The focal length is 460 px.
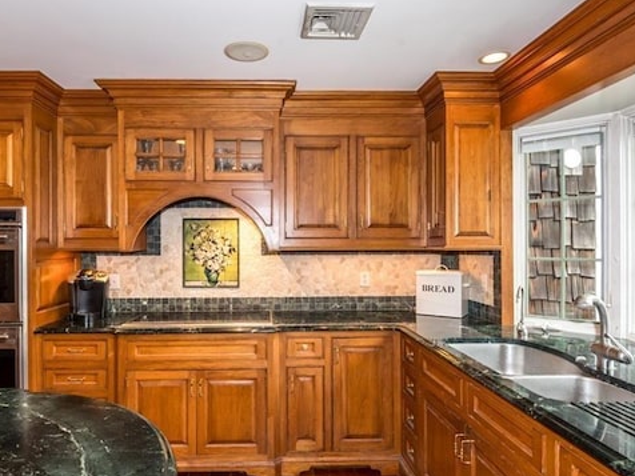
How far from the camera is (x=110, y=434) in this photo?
1.21 meters

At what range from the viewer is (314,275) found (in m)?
3.53

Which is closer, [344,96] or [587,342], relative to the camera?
[587,342]

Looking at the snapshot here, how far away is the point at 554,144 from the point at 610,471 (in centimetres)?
212

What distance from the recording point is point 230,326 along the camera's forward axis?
2843mm

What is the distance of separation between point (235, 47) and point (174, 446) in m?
2.34

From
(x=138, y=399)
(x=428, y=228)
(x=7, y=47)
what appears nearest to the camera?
(x=7, y=47)

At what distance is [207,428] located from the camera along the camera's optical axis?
9.11ft

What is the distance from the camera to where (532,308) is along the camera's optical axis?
9.69 feet

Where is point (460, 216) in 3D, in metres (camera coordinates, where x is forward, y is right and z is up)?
(2.93, 0.87, 0.13)

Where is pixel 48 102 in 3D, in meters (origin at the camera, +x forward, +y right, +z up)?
(2.84, -1.73, 0.88)

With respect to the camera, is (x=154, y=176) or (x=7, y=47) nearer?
(x=7, y=47)

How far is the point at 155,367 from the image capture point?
274 centimetres

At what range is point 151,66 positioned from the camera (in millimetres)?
2549

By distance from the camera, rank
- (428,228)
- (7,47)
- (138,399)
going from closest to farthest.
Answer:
1. (7,47)
2. (138,399)
3. (428,228)

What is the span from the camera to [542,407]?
4.88 ft

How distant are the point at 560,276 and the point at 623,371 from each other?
0.99 metres

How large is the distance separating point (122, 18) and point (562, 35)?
200cm

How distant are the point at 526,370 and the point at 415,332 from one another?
22.7 inches

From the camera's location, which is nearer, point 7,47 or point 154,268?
point 7,47

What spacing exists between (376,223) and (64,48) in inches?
83.9

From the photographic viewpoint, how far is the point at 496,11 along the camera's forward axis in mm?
2101

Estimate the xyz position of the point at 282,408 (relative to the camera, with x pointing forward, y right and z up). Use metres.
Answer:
(2.87, -0.23, -1.09)
